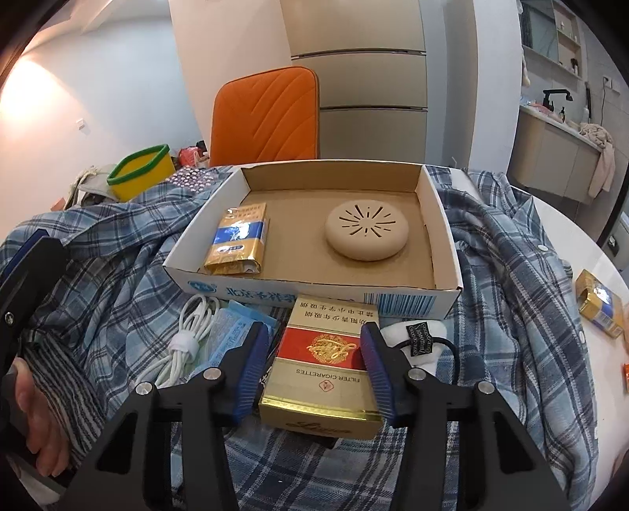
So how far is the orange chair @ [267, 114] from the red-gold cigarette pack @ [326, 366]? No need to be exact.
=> Somewhere around 490 millimeters.
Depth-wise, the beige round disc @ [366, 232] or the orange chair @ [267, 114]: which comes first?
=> Looks like the beige round disc.
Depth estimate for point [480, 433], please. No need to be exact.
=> It's roughly 43 millimeters from the lens.
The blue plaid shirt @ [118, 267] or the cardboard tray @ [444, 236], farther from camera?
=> The blue plaid shirt is the farther one.
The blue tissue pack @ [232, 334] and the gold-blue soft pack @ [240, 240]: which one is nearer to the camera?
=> The blue tissue pack is nearer the lens.
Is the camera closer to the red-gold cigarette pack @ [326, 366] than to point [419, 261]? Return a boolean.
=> True
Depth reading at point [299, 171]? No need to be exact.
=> The depth is 293 millimeters.
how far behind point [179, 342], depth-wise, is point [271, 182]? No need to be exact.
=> My estimate is 163 millimeters.
